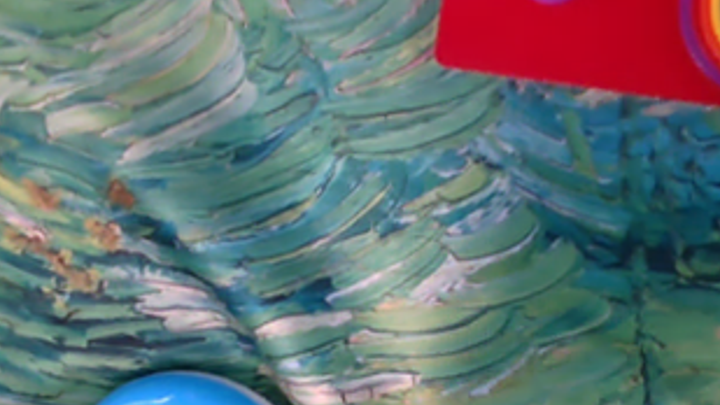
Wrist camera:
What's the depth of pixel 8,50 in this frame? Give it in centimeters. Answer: I'd estimate 36.1 cm.
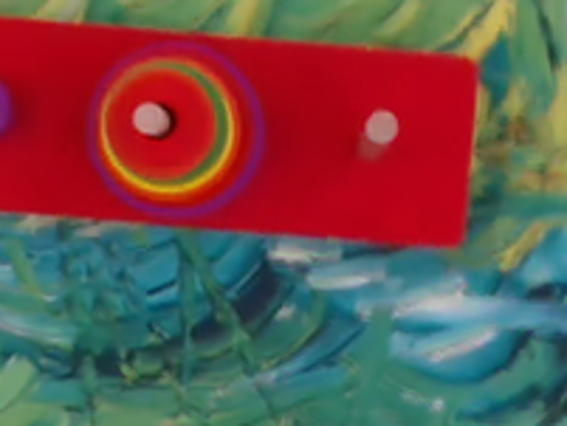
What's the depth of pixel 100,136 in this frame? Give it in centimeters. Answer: I'd estimate 37.0 cm.
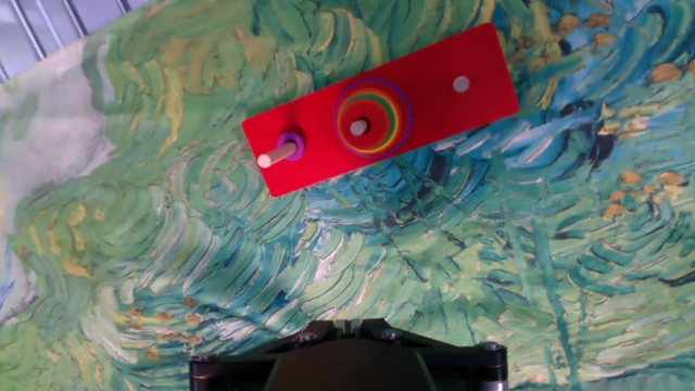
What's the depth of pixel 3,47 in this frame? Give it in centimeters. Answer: I'd estimate 37.7 cm.
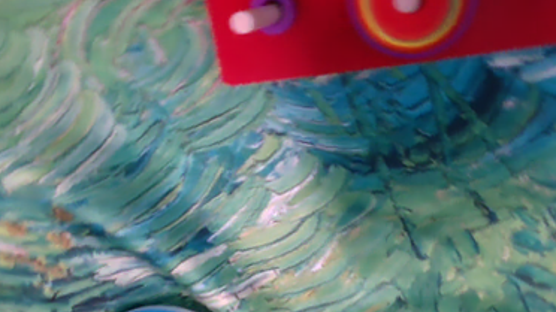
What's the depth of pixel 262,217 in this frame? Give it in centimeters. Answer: I'd estimate 34.4 cm.
